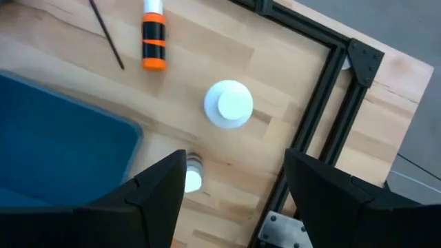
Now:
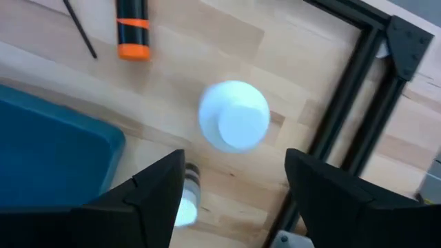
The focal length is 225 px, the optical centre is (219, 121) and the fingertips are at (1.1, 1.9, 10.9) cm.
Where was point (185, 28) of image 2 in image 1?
[192, 46]
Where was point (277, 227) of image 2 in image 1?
[267, 209]
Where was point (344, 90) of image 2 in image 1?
[318, 95]
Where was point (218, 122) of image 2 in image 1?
[218, 106]
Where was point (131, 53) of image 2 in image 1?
[152, 65]
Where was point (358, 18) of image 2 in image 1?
[326, 40]
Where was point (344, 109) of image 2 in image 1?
[319, 110]
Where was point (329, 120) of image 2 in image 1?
[306, 119]
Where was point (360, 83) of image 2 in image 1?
[330, 89]
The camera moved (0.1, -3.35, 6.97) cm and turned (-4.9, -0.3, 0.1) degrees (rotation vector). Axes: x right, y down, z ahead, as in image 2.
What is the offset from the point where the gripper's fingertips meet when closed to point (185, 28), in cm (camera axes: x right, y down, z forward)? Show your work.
Same point in image 1: (192, 46)
Lens distortion: small
Corrected for the turn = (192, 46) rotated by (4.9, 0.3, -0.1) degrees = (192, 24)
Parallax in x = 192 - 185 = 7 px, too small to triangulate
Depth by eye ≈ 26.8 cm
Right of the camera = (x - centre x) × depth / focal length = (185 - 219) × 26.8 / 225 = -4.0 cm
Down from the camera = (y - centre y) × depth / focal length = (28 - 121) × 26.8 / 225 = -11.1 cm
From the fingertips = (right, down, depth) - fingertips = (-4.0, -11.1, 26.8) - (1.1, 1.9, 10.9) = (-5.1, -13.0, 15.9) cm
Would the fingertips close on that exact spot? no
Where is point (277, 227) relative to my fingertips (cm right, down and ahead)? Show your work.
Same point in image 1: (267, 209)
Lens distortion: small
Corrected for the turn = (267, 209) rotated by (4.9, 0.3, -0.1) degrees = (267, 187)
Parallax in y = 187 - 227 = -40 px
Pixels from centre = 187 - 121 = 66 px
Depth = (focal length × move down - pixels from centre × move ahead) / parallax = (225 × (-3.35) - 66 × 6.97) / (-40) = (-753.75 - 460.02) / (-40) = -1213.77 / (-40) = 30.3 cm
Right of the camera ≈ 7.8 cm
Down from the camera ≈ 14.4 cm
From the fingertips = (right, down, depth) - fingertips = (7.8, 14.4, 30.3) - (1.1, 1.9, 10.9) = (6.7, 12.5, 19.4) cm
Would the fingertips close on that exact spot? no
